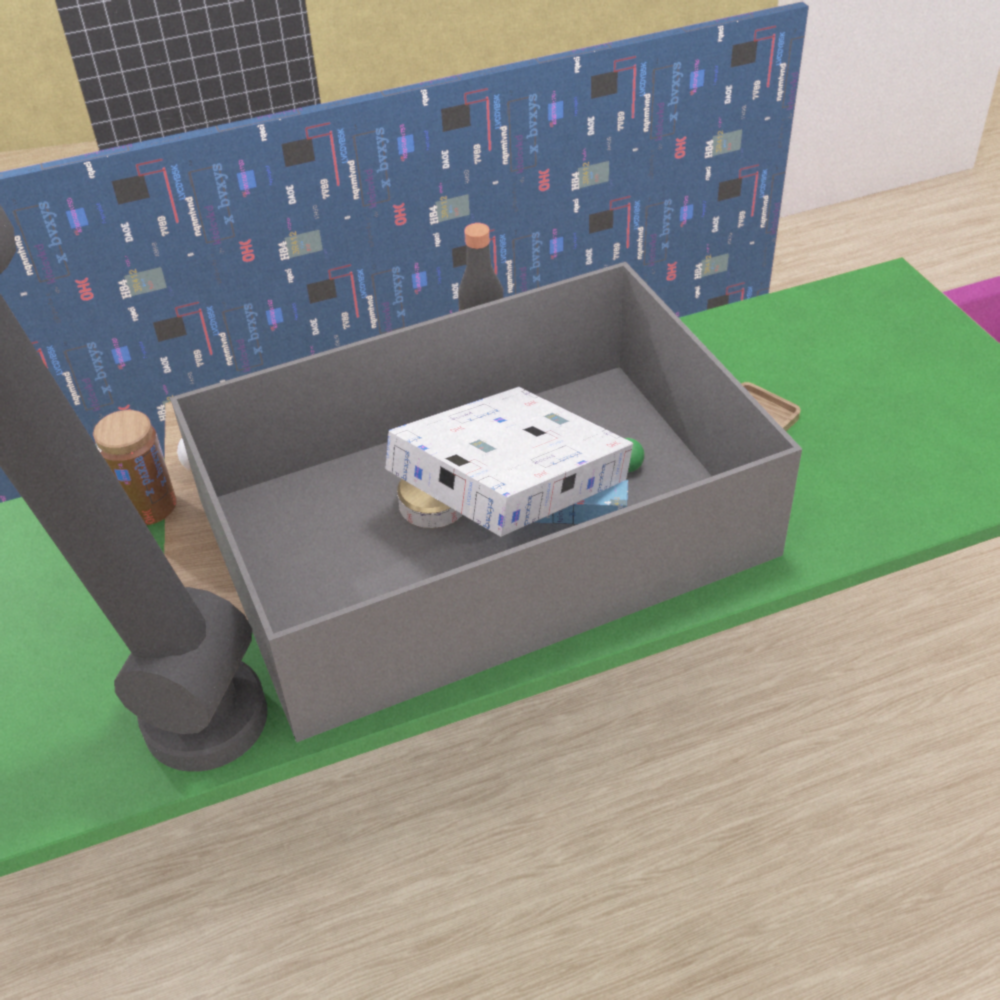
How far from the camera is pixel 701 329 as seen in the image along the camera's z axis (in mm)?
1770

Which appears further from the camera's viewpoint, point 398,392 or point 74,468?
point 398,392

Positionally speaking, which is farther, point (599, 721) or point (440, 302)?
point (599, 721)

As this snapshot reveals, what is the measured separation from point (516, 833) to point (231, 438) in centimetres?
104.5

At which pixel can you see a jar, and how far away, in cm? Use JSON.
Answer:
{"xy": [137, 463], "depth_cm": 145.5}

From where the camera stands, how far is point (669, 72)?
6.332 ft

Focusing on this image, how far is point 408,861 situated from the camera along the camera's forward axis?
2189 mm

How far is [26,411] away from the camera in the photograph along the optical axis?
1004mm

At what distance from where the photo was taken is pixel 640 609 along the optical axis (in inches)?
55.25

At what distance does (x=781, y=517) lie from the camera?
1403mm

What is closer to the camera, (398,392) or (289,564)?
(289,564)

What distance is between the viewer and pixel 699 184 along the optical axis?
2.10m

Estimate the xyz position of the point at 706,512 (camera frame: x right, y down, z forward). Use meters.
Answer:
(0.223, 0.014, 1.337)

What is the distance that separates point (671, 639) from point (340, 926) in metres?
1.03

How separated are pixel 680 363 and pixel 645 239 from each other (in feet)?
2.19

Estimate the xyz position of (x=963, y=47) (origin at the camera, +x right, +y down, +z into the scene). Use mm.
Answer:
(1287, -1257, 3432)

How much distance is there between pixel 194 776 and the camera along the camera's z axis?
50.08 inches

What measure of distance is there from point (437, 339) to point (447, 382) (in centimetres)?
7.3
